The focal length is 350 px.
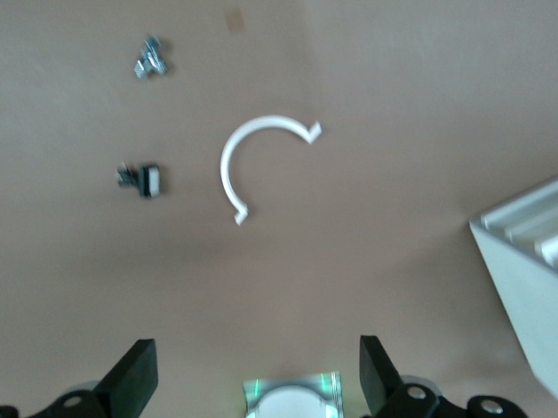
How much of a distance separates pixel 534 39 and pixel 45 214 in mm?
801

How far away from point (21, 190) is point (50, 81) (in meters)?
0.184

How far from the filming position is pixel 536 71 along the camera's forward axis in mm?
506

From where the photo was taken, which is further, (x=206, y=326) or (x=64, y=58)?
(x=206, y=326)

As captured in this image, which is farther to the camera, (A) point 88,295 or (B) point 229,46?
(A) point 88,295

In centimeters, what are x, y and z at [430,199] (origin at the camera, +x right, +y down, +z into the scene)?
(24.9, -1.6, 56.2)

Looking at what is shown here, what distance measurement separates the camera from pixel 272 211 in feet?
1.865

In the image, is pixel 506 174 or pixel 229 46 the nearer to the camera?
pixel 229 46

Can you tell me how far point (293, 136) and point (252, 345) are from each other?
393 millimetres

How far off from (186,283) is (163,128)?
267 mm

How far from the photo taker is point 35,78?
0.509m

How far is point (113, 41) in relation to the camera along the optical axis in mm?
495

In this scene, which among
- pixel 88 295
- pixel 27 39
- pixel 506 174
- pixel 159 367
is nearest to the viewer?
pixel 27 39

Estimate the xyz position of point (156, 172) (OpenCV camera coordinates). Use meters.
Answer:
(-0.190, -0.056, 0.536)

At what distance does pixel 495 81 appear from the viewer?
20.08 inches

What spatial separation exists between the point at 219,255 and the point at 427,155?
37.9cm

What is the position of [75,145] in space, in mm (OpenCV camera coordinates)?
(-318, -98, 538)

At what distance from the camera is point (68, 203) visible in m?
0.564

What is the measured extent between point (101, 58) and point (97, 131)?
0.351 feet

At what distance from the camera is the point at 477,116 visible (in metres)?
0.525

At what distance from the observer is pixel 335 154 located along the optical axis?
54.2 cm

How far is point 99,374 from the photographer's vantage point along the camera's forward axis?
665mm

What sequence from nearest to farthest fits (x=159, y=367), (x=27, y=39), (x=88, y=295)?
(x=27, y=39), (x=88, y=295), (x=159, y=367)
